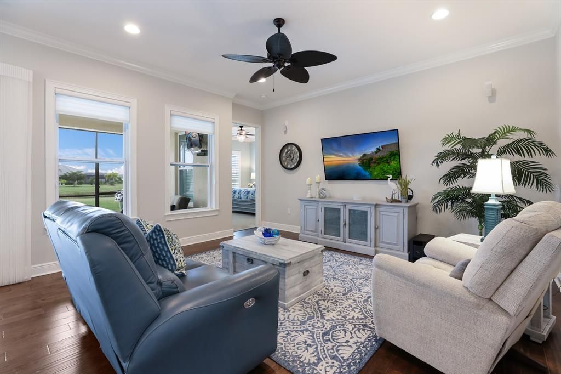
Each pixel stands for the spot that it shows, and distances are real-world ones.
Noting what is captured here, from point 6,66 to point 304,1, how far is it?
3208mm

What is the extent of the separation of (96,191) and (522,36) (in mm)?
6046

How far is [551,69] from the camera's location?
3076 mm

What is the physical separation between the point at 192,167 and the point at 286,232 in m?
2.33

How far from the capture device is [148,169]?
4.11m

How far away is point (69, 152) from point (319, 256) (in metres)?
3.56

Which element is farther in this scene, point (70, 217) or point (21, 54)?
point (21, 54)

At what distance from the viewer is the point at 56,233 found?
1508 mm

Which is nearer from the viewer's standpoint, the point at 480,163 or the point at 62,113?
the point at 480,163

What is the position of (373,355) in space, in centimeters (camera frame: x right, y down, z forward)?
(61, 110, 173)

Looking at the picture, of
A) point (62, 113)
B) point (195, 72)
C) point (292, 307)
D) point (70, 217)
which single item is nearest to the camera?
point (70, 217)

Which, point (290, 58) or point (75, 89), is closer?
point (290, 58)

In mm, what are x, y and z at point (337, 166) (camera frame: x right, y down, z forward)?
(1059, -380, 4906)

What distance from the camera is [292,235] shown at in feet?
17.4

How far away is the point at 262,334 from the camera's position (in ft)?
4.96

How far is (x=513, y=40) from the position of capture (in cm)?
323

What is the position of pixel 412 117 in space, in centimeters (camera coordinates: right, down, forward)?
(204, -107, 409)

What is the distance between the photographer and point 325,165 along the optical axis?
508 centimetres

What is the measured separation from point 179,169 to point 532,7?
16.3 feet

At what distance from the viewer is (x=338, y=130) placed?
4934 mm

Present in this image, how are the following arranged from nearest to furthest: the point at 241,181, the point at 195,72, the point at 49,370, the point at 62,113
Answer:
the point at 49,370 < the point at 62,113 < the point at 195,72 < the point at 241,181

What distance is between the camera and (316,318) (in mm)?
2168

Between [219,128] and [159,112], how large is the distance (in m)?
1.14
